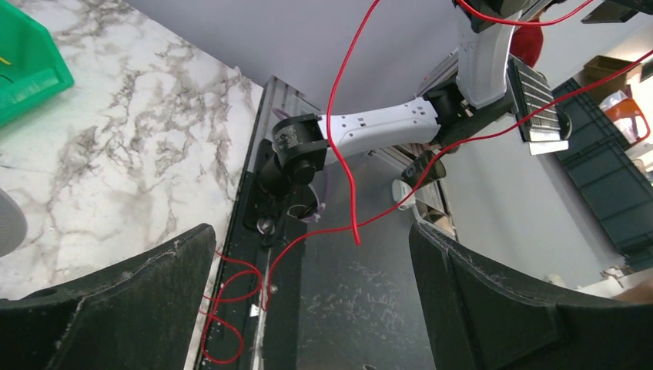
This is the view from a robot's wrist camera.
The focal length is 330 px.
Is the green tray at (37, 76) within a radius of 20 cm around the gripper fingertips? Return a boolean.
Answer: False
